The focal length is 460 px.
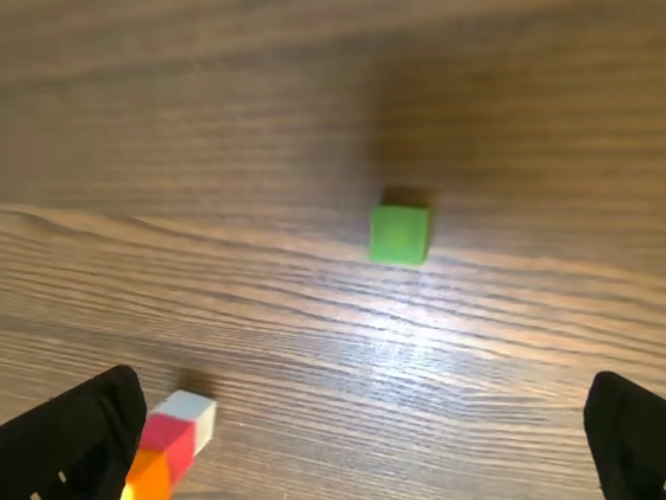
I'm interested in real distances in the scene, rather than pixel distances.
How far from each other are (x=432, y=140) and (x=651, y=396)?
0.174m

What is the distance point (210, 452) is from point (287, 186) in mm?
168

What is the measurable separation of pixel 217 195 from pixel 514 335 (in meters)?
0.181

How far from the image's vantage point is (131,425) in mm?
98

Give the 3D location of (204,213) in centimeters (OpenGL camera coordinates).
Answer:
(-7.4, 2.1, -26.8)

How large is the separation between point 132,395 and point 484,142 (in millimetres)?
195

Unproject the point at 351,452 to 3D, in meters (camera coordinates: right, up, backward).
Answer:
(0.011, -0.116, -0.259)

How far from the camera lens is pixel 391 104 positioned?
0.773 ft

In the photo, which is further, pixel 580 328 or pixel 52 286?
pixel 52 286

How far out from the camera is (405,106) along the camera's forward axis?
0.768 feet

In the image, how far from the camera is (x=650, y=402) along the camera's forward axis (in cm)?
7.9

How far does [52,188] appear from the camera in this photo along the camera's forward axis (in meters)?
0.291

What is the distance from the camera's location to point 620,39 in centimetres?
20.6

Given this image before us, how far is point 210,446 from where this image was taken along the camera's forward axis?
0.280 m

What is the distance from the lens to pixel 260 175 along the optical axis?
0.257 metres

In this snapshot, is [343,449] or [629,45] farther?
[343,449]

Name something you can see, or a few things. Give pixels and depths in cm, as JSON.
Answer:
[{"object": "green cube", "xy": [400, 232], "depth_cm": 21.8}]

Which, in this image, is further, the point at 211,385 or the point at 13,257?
the point at 13,257
